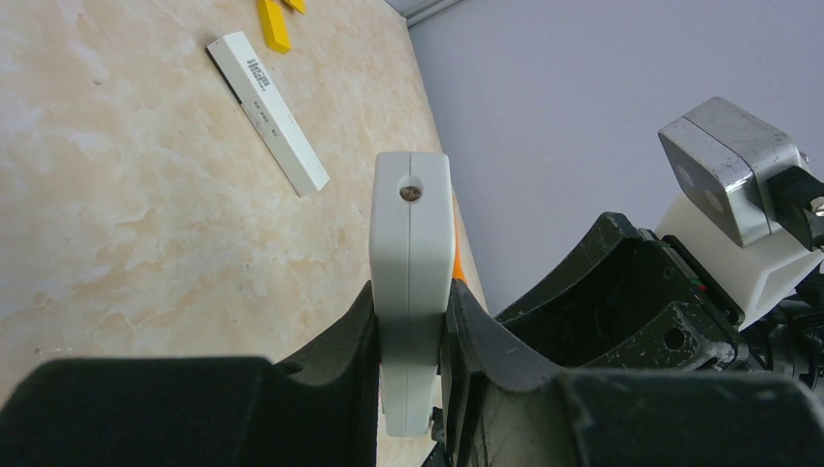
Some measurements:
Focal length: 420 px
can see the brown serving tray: No
